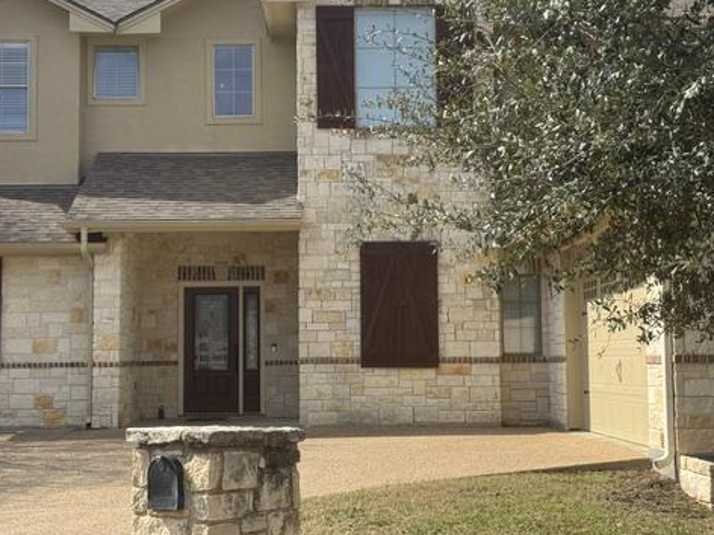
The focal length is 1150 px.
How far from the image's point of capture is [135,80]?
18.1 meters

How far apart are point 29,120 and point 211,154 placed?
9.54ft

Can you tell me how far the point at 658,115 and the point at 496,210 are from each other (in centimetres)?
146

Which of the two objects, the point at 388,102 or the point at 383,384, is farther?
the point at 383,384

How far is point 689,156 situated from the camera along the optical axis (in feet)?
18.1

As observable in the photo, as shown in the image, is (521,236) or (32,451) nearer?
(521,236)

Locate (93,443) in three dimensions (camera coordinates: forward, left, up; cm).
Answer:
(1445, 333, -222)

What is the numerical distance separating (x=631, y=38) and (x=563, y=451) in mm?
7751

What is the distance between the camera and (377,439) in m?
14.3

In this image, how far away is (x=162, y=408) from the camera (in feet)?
58.4

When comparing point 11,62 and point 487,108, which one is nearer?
point 487,108

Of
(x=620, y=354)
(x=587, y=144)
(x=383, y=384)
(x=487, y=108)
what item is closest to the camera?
(x=587, y=144)

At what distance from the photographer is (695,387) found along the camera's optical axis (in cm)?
1086

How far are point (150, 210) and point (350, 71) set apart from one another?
340cm

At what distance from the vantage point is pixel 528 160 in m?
6.23

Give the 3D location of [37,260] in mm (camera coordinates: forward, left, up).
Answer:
(16772, 4707, 99)

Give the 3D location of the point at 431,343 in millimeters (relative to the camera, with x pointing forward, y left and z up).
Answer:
(15908, -1033, -1054)

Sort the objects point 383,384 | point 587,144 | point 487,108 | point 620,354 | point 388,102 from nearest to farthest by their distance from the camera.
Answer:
point 587,144
point 487,108
point 388,102
point 620,354
point 383,384

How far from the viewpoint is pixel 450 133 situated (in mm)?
7421

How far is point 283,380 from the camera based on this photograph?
18.0 m

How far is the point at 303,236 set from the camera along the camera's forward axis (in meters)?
16.0

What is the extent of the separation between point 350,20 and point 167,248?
4725mm

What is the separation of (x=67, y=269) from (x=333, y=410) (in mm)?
4463
